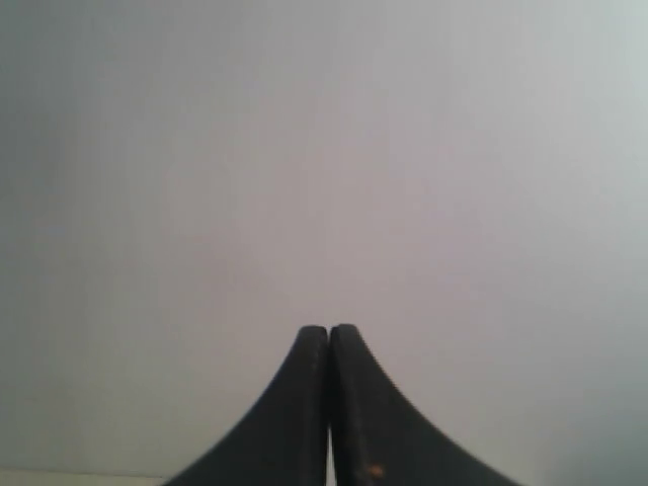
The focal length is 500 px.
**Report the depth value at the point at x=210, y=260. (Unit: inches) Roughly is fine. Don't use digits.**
Thirty inches.

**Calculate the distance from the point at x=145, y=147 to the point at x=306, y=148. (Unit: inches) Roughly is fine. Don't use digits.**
Nine inches.

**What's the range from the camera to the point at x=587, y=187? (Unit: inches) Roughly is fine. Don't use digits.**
Twenty-nine inches.

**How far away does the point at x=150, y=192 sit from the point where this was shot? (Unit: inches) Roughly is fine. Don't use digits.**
Twenty-nine inches.

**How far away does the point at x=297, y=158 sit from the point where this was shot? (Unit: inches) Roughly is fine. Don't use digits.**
Twenty-nine inches.

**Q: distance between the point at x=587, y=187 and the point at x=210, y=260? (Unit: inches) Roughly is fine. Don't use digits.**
Twenty-two inches.

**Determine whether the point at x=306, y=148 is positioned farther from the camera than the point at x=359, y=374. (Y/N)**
Y.

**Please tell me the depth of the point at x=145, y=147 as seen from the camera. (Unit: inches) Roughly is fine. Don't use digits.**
Twenty-nine inches.

